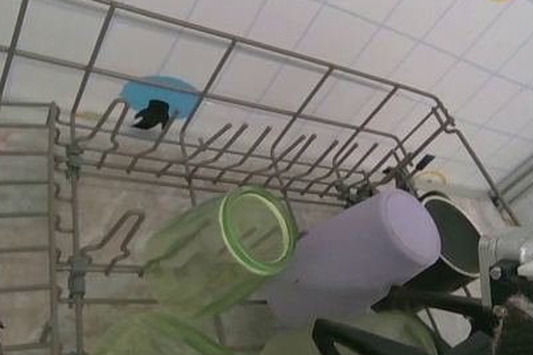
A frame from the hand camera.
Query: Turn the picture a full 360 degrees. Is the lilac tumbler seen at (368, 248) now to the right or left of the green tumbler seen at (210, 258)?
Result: right
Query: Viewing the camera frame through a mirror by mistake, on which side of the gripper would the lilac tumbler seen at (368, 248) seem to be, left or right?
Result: left
